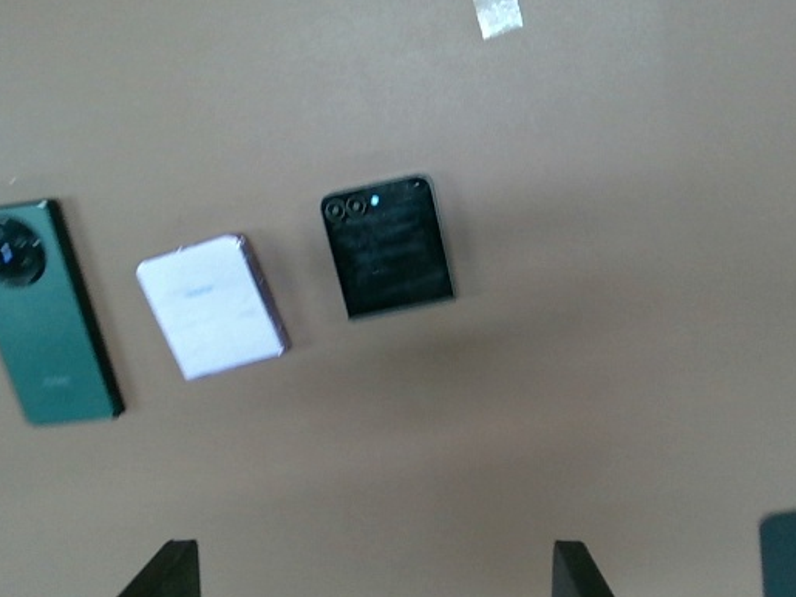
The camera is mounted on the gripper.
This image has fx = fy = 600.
<question>Give the two-axis move, ignoring depth, that centers the gripper on the dark green phone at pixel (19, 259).</question>
<answer>I'd say 9.9 inches left and 3.5 inches up.</answer>
<question>Give me the depth of the dark green phone.</question>
<answer>Roughly 15.5 inches from the viewpoint.</answer>
